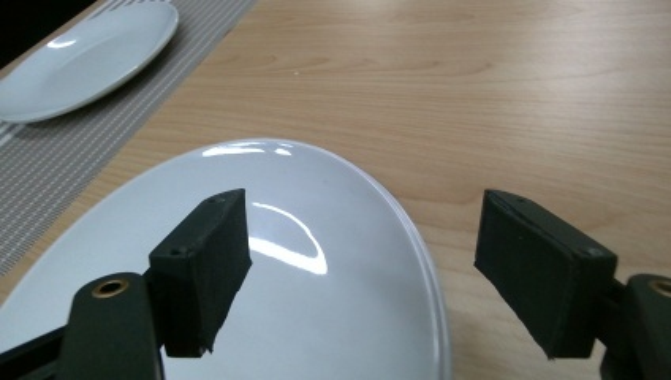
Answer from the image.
Estimate, in the real 3D scene, the distance from the plate at 301,268 to the surface at 21,312. Reply in plain English.

~13.5 cm

The plate at 301,268 is how far from the camera? Reply in plain English.

Its depth is about 15.5 cm.

Between the surface at 652,201 and the surface at 117,326, what's the distance? Reply in plain English.

My estimate is 18.9 cm.

Is the surface at 660,157 in excess of 40 cm from the lens? Reply YES or NO.

NO.

Which of the surface at 551,364 and the surface at 652,201 is at the front, depth-wise? Reply in plain English.

The surface at 551,364 is closest.

Tell me: the surface at 117,326 or the surface at 426,209, which is nearer the camera? Reply in plain English.

The nearer one is the surface at 117,326.

